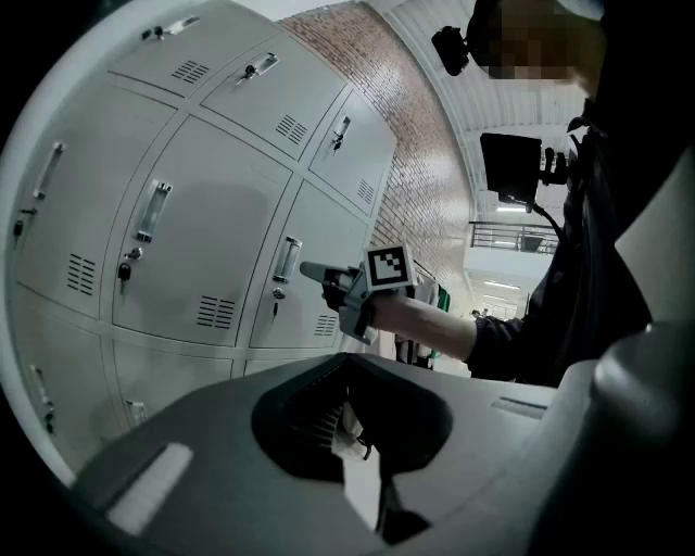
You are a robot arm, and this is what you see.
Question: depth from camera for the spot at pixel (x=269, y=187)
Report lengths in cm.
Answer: About 30.8 cm.

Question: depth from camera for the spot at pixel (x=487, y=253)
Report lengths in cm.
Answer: About 336.9 cm.

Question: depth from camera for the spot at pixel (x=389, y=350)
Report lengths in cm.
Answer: About 86.9 cm.

